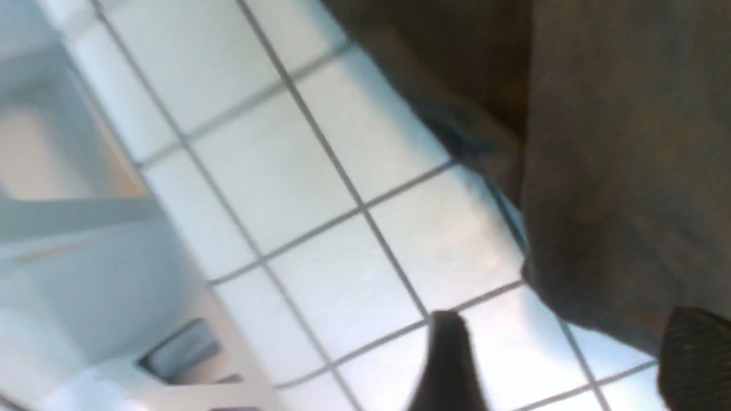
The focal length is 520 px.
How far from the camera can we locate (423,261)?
18.4cm

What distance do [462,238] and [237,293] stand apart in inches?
3.44

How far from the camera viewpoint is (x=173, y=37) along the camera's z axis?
0.540 feet

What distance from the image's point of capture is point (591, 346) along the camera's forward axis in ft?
0.62

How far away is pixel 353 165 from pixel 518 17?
6.8cm

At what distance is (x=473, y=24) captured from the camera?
161 mm

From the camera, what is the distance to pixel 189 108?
0.563 feet

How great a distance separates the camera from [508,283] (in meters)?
0.18

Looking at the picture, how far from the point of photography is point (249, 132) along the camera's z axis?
172 mm

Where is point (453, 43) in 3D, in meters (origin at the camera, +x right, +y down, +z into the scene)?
(0.024, -0.054, 0.162)

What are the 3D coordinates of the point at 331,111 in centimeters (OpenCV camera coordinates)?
(-1.4, -3.3, 16.6)

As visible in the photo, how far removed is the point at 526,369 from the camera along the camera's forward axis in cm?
19.4

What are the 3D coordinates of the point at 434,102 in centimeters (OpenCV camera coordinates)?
(1.8, -3.5, 16.2)

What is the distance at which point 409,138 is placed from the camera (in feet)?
0.55

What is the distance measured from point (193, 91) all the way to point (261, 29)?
0.03 metres

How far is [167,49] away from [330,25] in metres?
0.05

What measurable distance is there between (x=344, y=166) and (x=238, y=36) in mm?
52

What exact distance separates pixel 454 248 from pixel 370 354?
55mm
